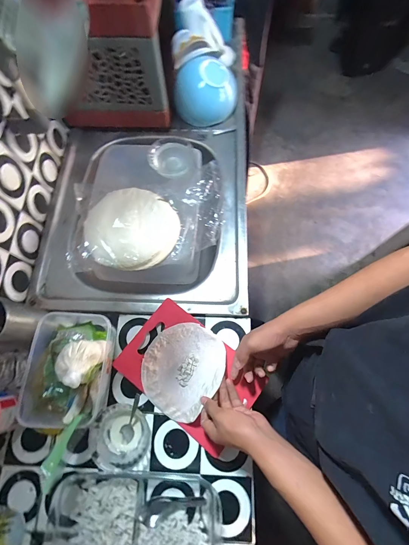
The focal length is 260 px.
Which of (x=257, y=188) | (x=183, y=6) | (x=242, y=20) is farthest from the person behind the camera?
(x=257, y=188)

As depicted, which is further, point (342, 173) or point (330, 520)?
point (342, 173)

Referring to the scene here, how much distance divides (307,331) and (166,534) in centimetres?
43.8

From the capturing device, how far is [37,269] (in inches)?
24.26

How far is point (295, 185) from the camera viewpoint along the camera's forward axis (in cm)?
164.6

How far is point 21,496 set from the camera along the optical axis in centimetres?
48.8

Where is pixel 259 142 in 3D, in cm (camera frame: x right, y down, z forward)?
(37.2, -88.1, 173.6)

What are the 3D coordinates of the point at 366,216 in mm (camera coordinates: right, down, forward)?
(1024, -354, 1618)

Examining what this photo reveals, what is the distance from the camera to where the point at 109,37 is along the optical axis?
51.8 centimetres

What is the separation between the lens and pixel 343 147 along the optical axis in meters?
1.847

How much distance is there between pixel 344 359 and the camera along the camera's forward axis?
0.334 meters

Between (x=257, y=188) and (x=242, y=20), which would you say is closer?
(x=242, y=20)

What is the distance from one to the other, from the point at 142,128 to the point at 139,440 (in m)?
0.774

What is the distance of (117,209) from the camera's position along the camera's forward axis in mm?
581

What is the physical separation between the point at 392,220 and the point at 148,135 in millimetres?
1596

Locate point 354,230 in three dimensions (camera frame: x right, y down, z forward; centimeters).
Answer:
(93.6, -26.1, 160.1)

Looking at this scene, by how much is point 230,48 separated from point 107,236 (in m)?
0.733

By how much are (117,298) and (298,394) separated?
0.424 meters

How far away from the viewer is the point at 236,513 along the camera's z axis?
1.554ft

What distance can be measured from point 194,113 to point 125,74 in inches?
8.04

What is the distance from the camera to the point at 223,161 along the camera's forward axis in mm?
708

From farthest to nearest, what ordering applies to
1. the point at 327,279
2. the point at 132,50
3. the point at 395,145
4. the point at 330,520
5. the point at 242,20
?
the point at 395,145
the point at 327,279
the point at 242,20
the point at 132,50
the point at 330,520

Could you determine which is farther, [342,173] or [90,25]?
[342,173]
